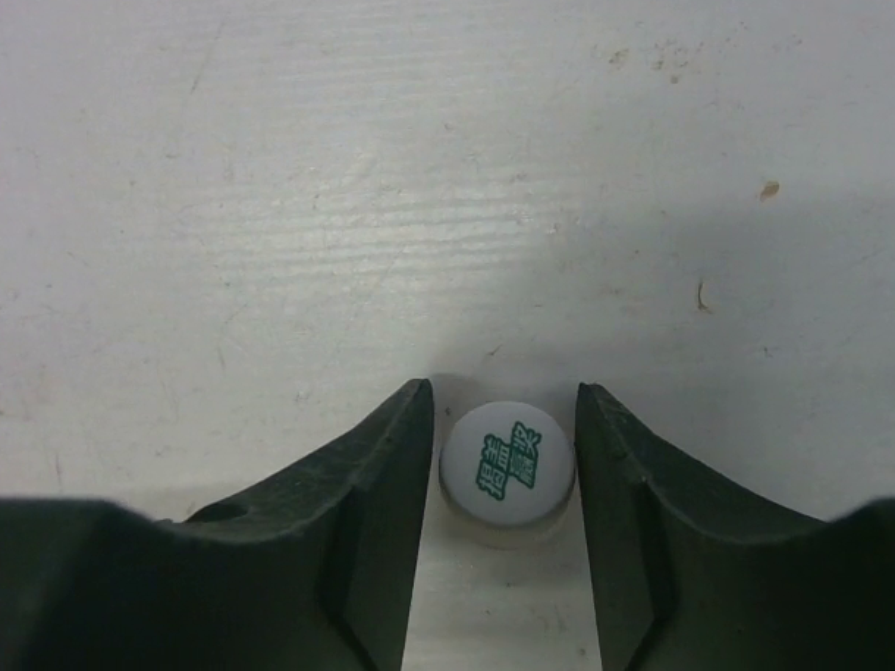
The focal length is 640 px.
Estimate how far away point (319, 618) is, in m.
0.06
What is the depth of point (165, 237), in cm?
15.6
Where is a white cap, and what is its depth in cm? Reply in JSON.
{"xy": [505, 458], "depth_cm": 14.0}
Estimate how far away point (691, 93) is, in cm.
14.6
